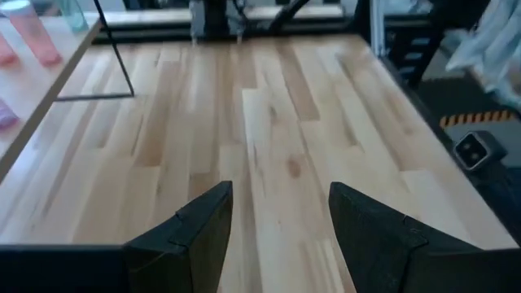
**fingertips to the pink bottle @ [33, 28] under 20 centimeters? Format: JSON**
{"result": false}

